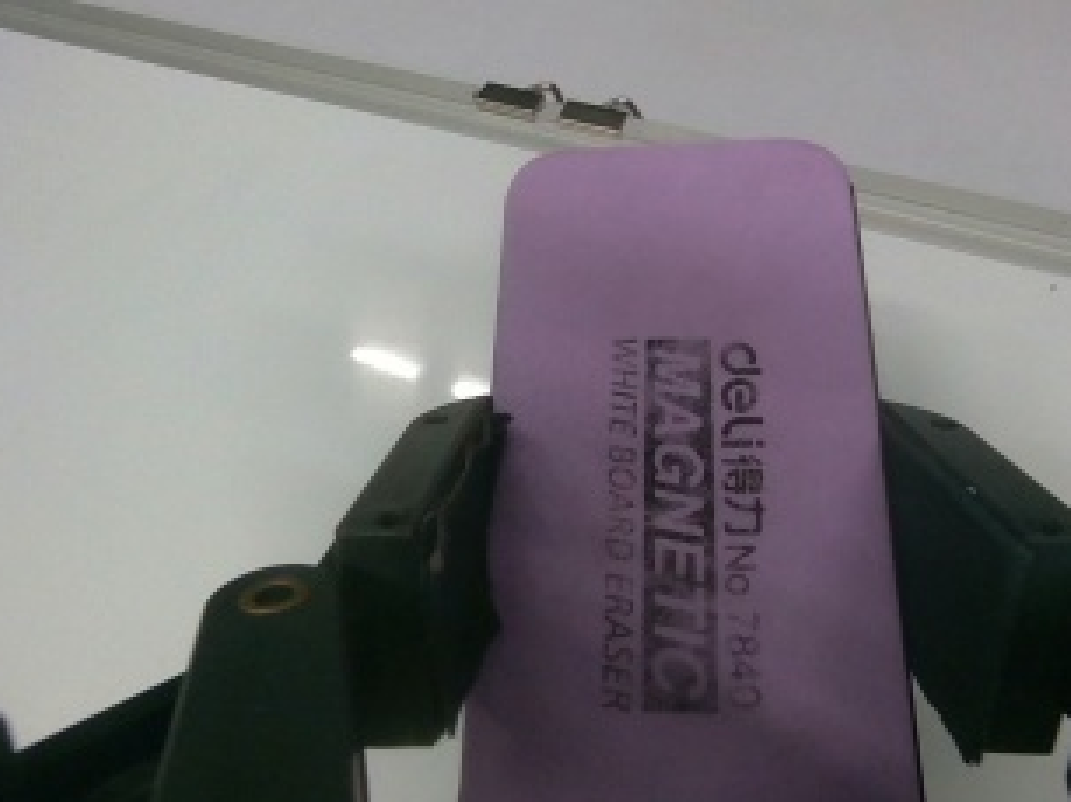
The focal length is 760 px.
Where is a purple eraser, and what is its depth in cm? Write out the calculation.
Pixel: (691, 705)
Edges: (498, 490), (883, 490)
Size in the image = 883 - 498 = 385 px
Actual size: about 4.4 cm
Distance from the camera = focal length * actual size / size in the image = 760 * 4.4 / 385 = 8.7 cm
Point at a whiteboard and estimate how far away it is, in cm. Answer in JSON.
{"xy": [155, 232], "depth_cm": 20.8}
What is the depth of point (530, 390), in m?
0.09
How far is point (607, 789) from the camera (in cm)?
7.7
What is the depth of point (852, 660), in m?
0.08
